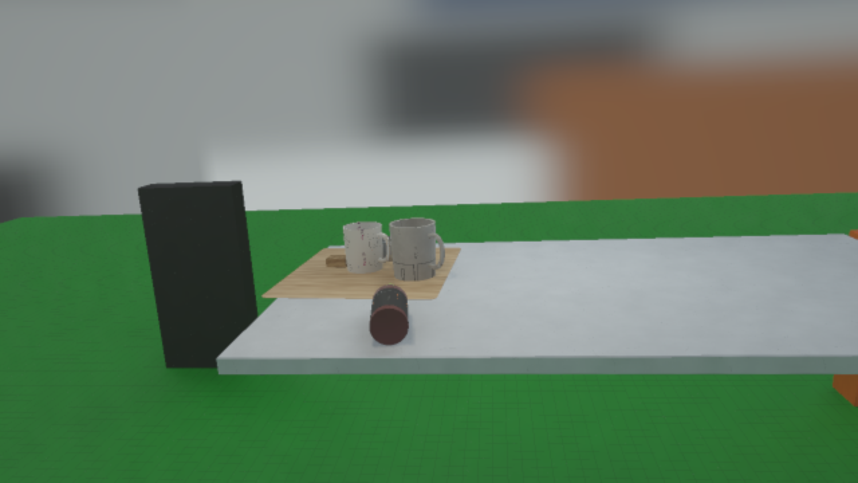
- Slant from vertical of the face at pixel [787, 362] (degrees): 2 deg
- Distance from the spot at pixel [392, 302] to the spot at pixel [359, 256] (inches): 15 in
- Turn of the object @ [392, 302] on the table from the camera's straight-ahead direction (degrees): 2 deg
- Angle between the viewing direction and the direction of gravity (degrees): 76 deg
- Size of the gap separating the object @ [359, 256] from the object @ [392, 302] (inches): 9 in
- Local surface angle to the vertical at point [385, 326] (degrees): 0 deg
